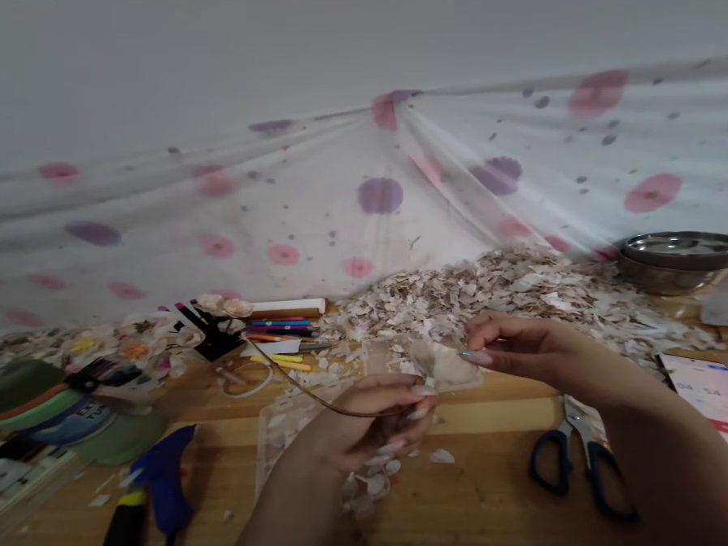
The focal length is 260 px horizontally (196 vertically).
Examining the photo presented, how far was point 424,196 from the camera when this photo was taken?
498 mm

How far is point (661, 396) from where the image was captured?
148 millimetres

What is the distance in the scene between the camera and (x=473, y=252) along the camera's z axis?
57.6 cm

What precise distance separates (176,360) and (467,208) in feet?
2.08

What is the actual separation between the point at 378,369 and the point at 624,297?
509 mm

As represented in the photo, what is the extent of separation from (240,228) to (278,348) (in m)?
0.35

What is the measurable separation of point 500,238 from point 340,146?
1.342 feet

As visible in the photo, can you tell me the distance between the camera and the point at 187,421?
17.98 inches

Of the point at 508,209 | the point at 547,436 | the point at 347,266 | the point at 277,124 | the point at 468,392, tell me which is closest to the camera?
the point at 547,436

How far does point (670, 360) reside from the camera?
0.35 m

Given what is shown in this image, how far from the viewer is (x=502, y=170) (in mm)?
449

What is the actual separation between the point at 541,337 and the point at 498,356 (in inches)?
1.53

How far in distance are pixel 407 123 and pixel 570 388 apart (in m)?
0.50

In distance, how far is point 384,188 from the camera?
0.49 meters

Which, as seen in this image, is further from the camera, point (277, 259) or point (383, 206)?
point (277, 259)

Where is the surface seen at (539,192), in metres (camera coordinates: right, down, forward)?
(0.348, -0.212, 0.483)

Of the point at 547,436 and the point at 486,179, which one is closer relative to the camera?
the point at 547,436

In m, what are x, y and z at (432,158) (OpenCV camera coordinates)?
(0.122, -0.269, 0.443)

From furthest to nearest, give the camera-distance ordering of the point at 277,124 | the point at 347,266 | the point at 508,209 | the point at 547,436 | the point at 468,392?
the point at 347,266 → the point at 508,209 → the point at 277,124 → the point at 468,392 → the point at 547,436

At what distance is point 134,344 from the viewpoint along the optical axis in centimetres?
40.4

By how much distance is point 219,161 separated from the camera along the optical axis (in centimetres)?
47.4

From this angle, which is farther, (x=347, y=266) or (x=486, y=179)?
(x=347, y=266)

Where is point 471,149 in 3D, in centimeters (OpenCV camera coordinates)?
(18.7, -28.3, 42.9)
